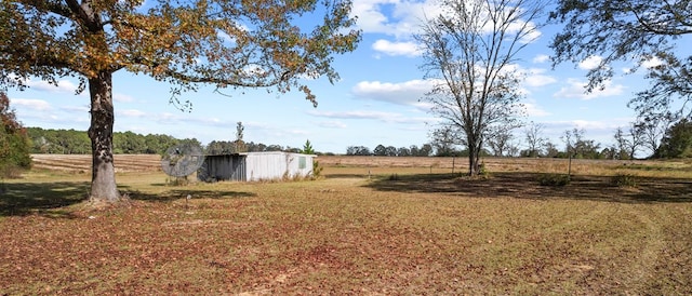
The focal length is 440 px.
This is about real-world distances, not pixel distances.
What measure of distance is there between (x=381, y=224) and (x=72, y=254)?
646 cm

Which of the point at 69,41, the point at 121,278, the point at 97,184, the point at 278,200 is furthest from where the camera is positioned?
the point at 278,200

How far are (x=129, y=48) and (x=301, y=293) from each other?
8211 mm

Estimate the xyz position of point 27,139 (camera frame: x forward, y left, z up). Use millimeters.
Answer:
(33906, 24803, 632)

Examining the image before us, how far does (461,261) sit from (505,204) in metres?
9.20

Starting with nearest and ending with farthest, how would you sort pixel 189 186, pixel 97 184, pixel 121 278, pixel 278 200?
pixel 121 278, pixel 97 184, pixel 278 200, pixel 189 186

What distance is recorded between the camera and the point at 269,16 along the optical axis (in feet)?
45.0

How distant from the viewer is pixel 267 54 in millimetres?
13750

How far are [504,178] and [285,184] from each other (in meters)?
14.2

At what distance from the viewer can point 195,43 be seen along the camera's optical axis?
1178 cm

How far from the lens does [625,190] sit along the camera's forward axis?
64.7 ft

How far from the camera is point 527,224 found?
10.8 metres

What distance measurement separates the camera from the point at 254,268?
646cm

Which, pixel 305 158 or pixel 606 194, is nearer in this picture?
pixel 606 194

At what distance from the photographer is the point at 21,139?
102ft

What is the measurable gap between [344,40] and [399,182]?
16496 mm

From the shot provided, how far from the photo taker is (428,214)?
1268 cm

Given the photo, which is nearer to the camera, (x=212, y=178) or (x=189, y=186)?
(x=189, y=186)

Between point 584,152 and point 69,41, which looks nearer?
point 69,41

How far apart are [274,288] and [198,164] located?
2360 centimetres

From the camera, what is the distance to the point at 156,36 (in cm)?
1062

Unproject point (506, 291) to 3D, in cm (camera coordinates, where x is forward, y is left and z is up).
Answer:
(550, -203, -181)

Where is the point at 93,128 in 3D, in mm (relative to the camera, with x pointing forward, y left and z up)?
(12227, 7091, 562)
